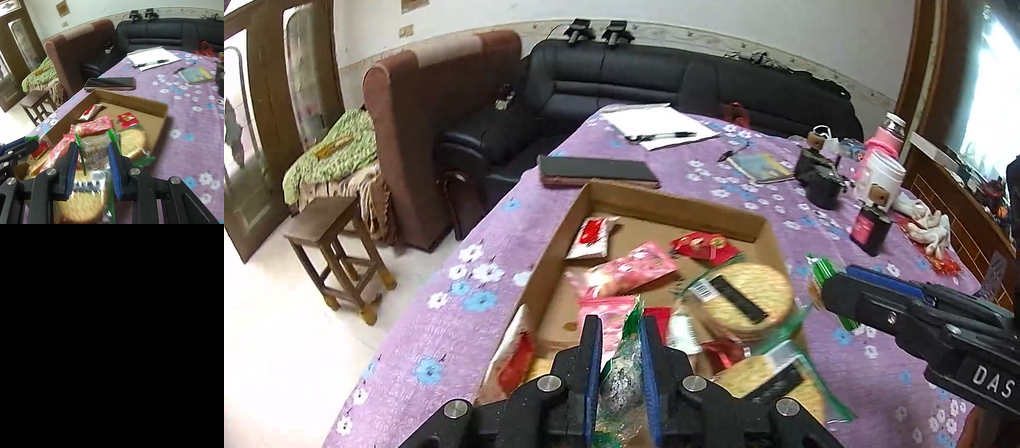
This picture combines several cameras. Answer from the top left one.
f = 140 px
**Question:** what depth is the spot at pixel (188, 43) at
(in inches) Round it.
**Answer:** 40

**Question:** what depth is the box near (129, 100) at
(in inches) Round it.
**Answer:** 12

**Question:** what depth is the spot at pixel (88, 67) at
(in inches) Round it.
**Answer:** 52

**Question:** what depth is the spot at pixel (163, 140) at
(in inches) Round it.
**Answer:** 10

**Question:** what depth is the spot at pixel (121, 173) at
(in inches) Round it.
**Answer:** 3

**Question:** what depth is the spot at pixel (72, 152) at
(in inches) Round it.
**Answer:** 4

